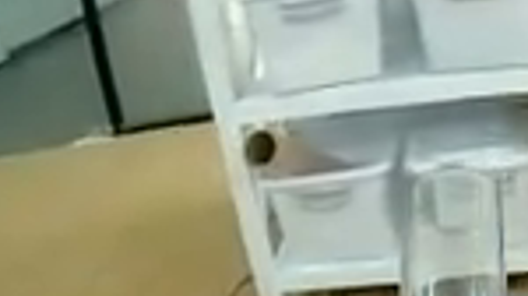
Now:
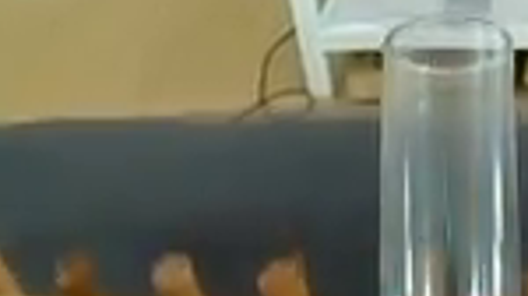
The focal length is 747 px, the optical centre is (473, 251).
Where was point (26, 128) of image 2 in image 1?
out of view
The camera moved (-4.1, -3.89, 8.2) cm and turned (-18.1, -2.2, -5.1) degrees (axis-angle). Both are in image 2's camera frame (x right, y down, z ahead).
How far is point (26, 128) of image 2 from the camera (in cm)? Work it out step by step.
In image 1: out of view, so can't triangulate
Estimated depth ≈ 33.5 cm
